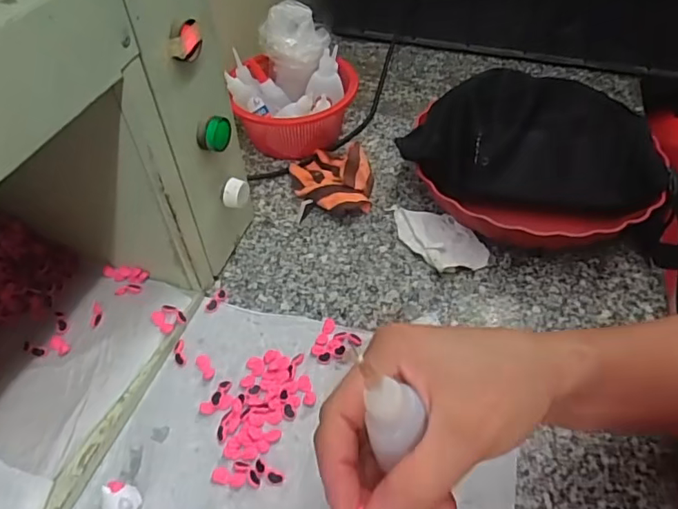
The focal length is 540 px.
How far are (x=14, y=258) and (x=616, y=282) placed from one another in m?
0.54

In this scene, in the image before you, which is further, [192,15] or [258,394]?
[258,394]

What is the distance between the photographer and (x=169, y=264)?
0.47 metres

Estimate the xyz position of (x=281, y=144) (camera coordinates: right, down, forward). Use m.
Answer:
(-0.063, -0.122, 0.583)

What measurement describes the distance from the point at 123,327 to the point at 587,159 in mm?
440

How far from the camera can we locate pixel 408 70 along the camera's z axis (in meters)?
0.73

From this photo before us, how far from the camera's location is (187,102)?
1.255 feet

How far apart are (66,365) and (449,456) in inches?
13.05

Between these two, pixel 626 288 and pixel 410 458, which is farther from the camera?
pixel 626 288

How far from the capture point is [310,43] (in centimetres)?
58.6

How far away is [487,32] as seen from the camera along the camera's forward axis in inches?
28.14

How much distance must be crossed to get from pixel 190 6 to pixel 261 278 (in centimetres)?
24.6

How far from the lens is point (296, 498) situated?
15.06 inches

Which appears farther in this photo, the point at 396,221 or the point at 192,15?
the point at 396,221

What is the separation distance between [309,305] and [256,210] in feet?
0.44

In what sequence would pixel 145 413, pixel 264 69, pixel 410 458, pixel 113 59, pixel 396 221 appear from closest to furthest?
pixel 410 458 → pixel 113 59 → pixel 145 413 → pixel 396 221 → pixel 264 69

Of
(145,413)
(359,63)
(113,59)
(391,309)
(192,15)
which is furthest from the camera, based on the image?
(359,63)

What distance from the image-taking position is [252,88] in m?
0.58

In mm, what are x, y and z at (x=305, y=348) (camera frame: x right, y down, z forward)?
(-27, 76, 451)

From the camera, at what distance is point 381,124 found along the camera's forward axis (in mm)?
648

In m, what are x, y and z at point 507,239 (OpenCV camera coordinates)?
(0.161, -0.015, 0.510)

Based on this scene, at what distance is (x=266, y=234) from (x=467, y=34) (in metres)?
0.43

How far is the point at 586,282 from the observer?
0.49m
